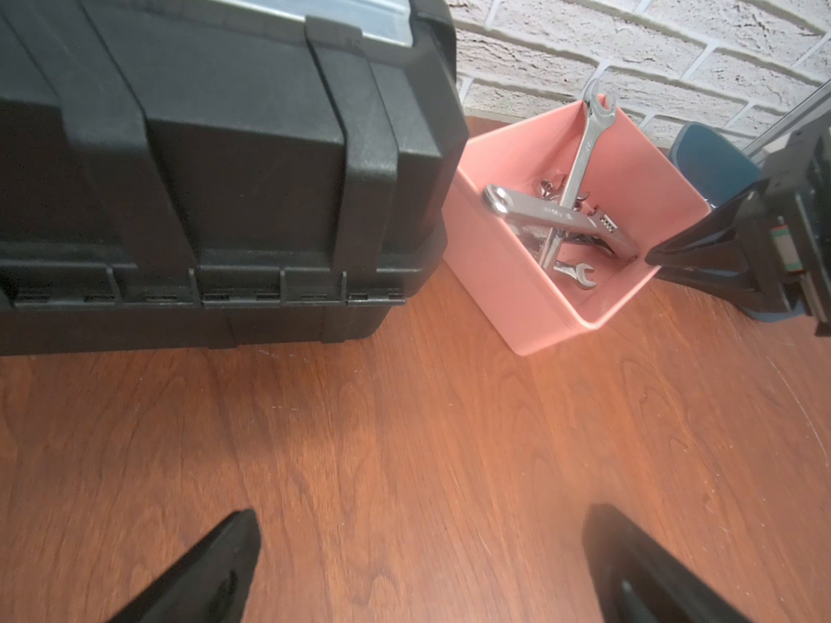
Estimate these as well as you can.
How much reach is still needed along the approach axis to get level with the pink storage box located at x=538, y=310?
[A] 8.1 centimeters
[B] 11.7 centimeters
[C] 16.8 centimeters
C

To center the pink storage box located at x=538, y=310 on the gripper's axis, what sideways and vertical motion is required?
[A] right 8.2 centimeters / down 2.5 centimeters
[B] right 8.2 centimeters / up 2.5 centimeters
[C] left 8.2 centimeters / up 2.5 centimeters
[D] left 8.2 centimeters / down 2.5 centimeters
A

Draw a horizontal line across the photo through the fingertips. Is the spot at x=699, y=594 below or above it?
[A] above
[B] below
B

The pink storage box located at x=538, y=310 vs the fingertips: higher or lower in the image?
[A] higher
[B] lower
A

